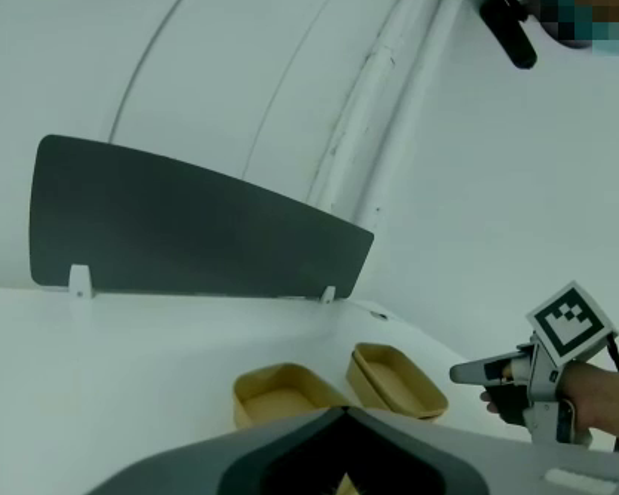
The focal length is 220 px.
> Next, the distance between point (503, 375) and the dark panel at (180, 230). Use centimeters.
53.1cm
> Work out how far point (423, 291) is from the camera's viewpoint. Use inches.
29.1in
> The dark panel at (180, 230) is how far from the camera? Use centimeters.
39.7cm
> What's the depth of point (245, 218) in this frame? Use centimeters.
46.3cm
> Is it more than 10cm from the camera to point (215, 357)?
yes
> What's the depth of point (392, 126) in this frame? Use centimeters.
75.6cm
